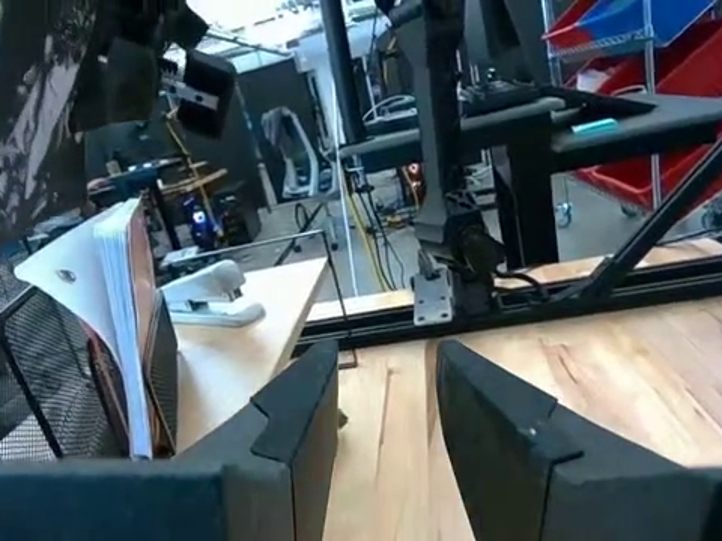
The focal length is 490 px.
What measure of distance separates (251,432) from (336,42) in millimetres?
1071

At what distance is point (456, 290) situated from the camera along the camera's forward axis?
64.0cm

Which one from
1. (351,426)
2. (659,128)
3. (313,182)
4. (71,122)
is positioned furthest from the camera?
(313,182)

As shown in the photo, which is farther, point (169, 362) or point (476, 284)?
point (476, 284)

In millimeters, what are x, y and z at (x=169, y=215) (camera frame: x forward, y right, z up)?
(3978, -1592, 455)

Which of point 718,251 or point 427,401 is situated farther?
point 718,251

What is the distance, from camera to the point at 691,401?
430mm

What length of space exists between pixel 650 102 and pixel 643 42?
1079 mm

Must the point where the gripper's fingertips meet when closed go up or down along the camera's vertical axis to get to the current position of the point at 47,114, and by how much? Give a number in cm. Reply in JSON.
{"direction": "up", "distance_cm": 10.2}

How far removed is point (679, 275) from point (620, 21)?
185.0cm

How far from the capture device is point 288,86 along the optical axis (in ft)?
12.864

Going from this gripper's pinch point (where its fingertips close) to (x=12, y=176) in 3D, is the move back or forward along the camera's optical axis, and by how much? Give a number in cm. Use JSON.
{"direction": "forward", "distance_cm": 12.5}

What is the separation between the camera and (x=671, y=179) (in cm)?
190.7

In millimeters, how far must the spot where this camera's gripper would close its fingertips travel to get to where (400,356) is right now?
510

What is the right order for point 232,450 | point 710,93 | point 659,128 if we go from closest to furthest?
point 232,450
point 659,128
point 710,93

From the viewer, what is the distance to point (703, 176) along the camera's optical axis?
0.542 m

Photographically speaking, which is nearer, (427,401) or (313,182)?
(427,401)

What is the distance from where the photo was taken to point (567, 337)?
57.1 cm

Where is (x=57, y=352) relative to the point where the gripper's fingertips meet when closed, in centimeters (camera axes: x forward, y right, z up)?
(15.6, -17.6, -2.6)

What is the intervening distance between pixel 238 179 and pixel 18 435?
4017mm

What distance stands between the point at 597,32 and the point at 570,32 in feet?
0.926

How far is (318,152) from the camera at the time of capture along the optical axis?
3723 mm

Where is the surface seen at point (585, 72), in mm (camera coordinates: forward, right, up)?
(2688, 1219, 1075)

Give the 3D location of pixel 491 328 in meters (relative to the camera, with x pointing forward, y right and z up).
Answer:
(0.628, 0.165, -0.074)

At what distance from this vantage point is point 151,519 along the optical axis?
35 millimetres

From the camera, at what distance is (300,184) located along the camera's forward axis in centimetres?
377.9

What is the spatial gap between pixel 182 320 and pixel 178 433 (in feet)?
0.645
